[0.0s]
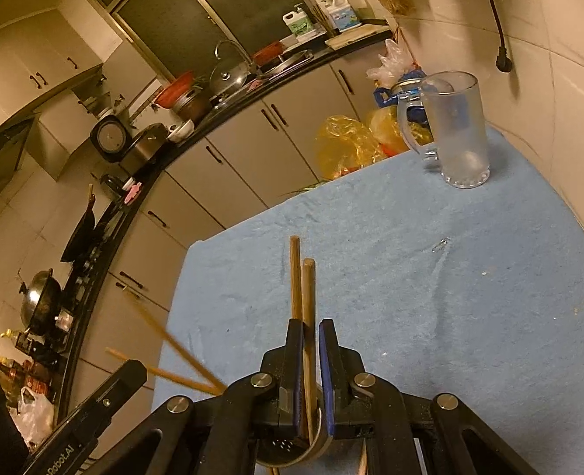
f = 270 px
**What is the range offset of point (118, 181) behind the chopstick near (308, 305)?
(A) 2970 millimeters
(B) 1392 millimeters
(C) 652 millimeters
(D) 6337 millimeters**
(B) 1392 millimeters

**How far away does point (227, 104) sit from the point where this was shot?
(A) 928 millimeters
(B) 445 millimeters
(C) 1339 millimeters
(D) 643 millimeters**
(C) 1339 millimeters

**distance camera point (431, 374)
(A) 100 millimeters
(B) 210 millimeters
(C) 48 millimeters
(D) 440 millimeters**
(B) 210 millimeters

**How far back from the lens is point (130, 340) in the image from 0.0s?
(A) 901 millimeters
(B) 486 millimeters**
(A) 901 millimeters

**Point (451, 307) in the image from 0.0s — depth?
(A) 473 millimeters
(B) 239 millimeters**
(B) 239 millimeters

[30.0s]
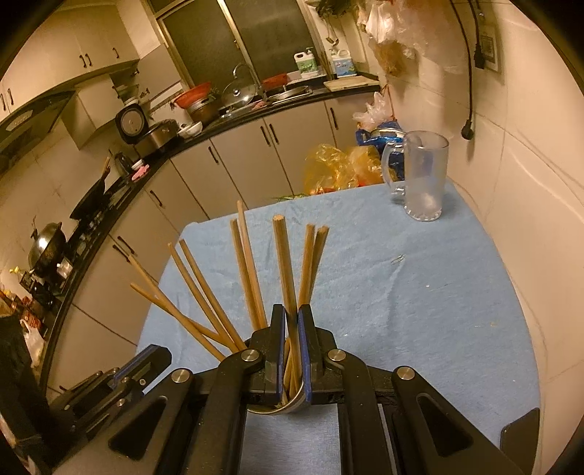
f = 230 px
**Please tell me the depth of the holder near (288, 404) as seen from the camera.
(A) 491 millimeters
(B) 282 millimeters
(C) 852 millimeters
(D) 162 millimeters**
(D) 162 millimeters

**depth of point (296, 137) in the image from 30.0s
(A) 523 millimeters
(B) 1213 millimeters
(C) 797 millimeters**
(B) 1213 millimeters

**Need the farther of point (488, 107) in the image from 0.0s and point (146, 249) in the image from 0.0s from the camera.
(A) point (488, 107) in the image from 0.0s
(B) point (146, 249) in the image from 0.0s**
(B) point (146, 249) in the image from 0.0s

